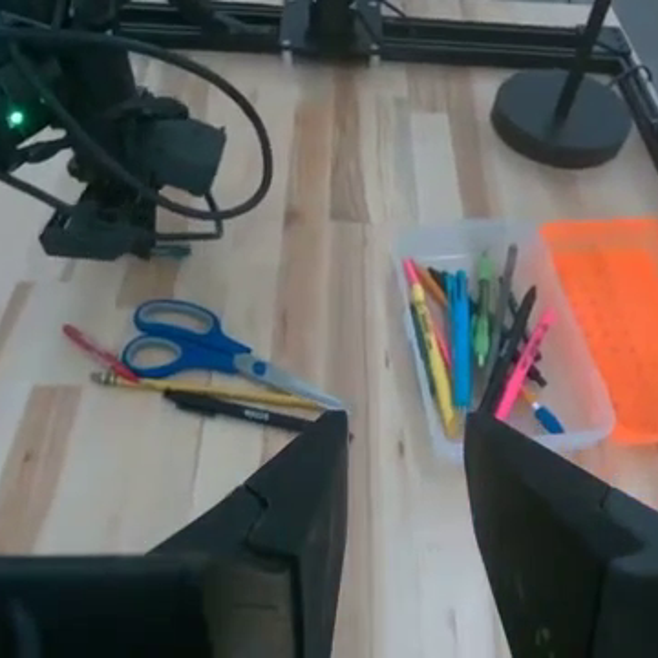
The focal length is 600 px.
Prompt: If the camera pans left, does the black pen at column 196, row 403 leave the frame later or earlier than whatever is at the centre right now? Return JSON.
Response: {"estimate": "later"}

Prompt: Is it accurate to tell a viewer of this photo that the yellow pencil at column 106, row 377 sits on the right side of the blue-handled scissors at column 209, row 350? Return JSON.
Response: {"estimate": "no"}

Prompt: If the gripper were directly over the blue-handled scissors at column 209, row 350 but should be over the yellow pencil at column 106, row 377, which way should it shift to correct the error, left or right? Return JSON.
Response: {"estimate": "left"}

